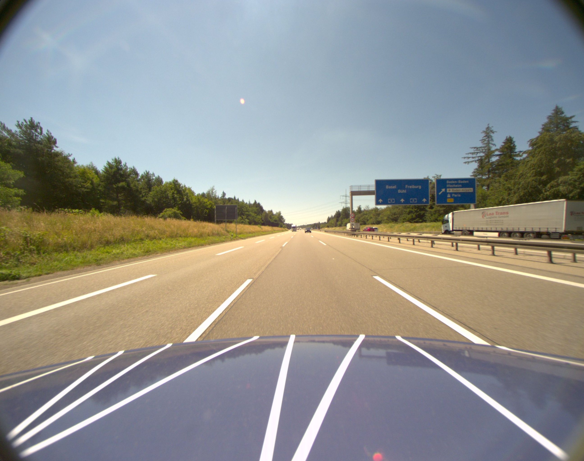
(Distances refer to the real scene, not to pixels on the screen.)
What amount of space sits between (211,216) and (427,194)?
55.7 metres

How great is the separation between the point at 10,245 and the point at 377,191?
126ft

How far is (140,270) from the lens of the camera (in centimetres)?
956

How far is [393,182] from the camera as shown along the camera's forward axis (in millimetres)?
35347

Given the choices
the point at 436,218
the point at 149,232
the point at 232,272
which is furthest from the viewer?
the point at 436,218

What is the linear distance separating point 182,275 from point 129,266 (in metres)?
5.38

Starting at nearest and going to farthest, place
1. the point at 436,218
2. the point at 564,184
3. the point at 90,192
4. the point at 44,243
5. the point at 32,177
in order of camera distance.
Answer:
1. the point at 44,243
2. the point at 32,177
3. the point at 90,192
4. the point at 564,184
5. the point at 436,218

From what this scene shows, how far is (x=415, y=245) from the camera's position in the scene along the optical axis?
49.8ft

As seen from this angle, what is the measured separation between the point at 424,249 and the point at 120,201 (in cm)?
4365

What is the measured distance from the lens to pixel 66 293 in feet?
20.1

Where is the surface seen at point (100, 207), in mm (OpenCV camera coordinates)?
(-32288, -4175, 34398)

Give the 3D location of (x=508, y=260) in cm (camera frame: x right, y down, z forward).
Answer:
(890, 116, 847)

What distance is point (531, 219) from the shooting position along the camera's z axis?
833 inches

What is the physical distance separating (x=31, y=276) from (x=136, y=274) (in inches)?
148

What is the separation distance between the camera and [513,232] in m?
23.4

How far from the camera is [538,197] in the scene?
3601cm

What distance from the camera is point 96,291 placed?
6159 mm

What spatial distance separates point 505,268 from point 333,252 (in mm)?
7868

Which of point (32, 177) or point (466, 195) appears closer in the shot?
point (32, 177)

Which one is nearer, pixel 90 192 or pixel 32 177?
pixel 32 177

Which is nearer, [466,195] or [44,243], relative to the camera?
[44,243]

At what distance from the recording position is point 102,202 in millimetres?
34852

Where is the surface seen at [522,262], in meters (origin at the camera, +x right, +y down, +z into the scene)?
(8.97, 1.17, 8.03)
